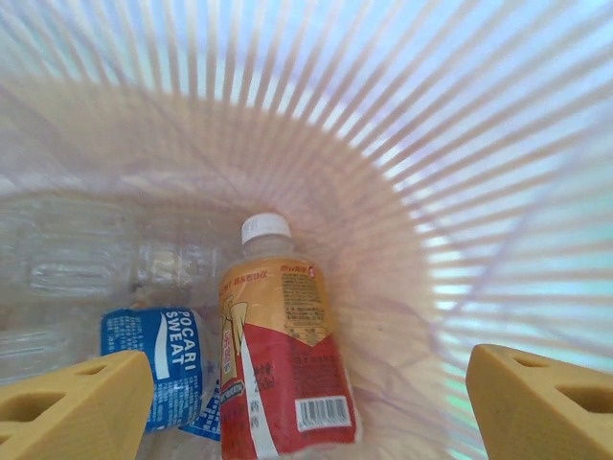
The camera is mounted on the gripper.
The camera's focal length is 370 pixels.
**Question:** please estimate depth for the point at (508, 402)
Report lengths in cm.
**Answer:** 7.7

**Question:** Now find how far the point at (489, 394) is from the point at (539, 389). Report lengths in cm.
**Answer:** 1.8

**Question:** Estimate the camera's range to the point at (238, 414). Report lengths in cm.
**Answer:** 15.7

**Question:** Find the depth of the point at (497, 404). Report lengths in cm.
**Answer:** 8.1

